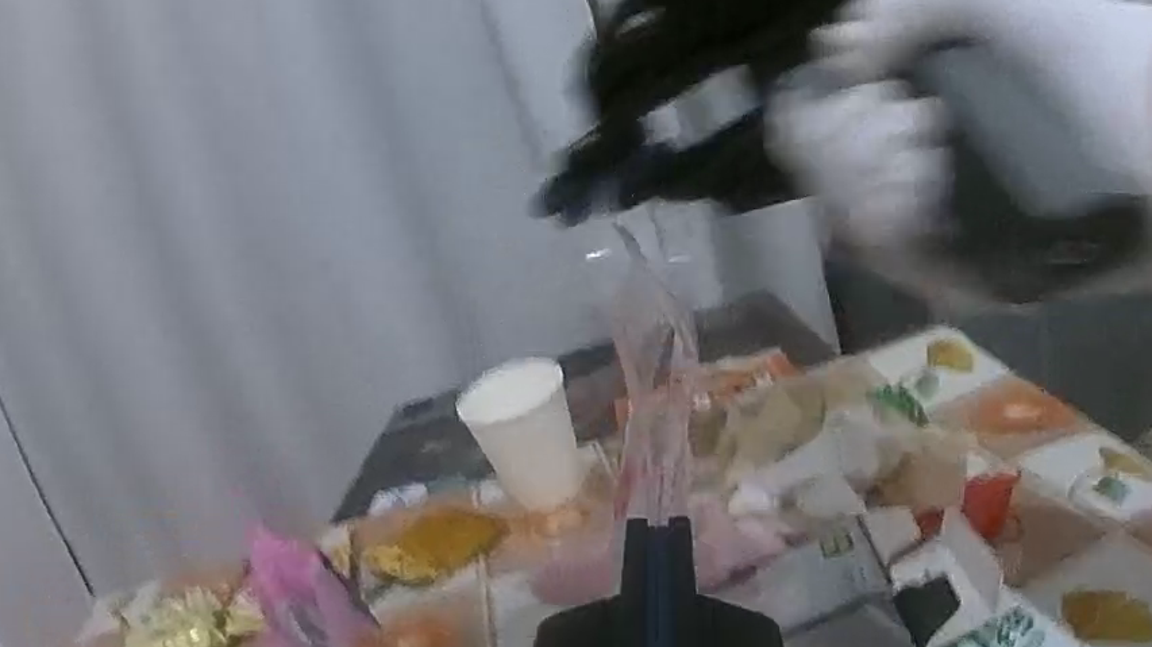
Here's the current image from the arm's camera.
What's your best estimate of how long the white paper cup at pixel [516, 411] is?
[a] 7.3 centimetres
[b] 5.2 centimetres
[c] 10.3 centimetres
c
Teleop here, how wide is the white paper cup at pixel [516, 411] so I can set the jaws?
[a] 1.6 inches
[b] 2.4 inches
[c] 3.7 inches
b
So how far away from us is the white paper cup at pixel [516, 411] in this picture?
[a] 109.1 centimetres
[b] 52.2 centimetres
b
